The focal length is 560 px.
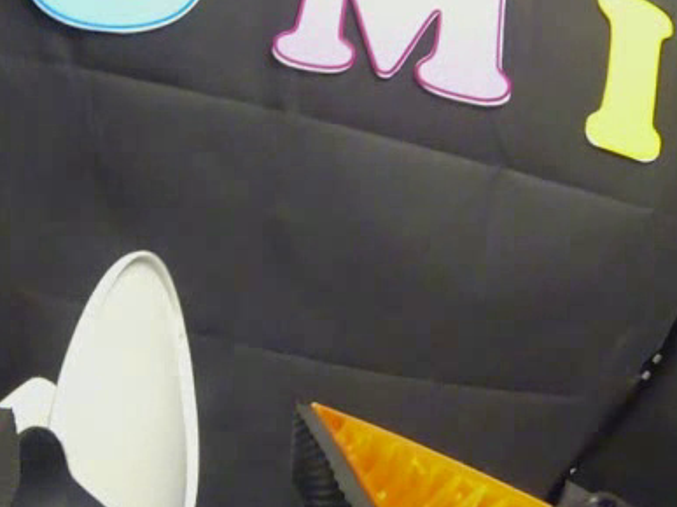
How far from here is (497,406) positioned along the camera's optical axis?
1021mm

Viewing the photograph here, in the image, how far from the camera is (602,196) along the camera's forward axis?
92.3cm

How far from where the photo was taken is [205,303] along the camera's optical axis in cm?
89.4

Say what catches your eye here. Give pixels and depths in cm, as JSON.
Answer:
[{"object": "black cloth wall", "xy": [361, 271], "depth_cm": 90.3}]

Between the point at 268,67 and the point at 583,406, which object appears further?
the point at 583,406

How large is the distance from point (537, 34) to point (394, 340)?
2.042 ft

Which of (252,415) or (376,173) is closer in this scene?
(376,173)

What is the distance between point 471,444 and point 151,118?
35.98 inches

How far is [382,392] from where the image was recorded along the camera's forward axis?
3.203 feet

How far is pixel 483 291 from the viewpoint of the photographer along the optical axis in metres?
0.939

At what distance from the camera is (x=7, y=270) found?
2.756 ft

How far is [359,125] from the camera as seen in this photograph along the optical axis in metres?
0.834

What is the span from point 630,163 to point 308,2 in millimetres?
651

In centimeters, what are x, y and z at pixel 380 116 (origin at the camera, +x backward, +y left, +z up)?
(-83.4, -7.0, 23.3)

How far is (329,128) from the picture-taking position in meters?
0.830

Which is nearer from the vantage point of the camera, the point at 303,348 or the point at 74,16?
the point at 74,16

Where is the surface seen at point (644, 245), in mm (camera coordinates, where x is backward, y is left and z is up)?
(-966, -603, -10)

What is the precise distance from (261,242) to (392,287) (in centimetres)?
23.0
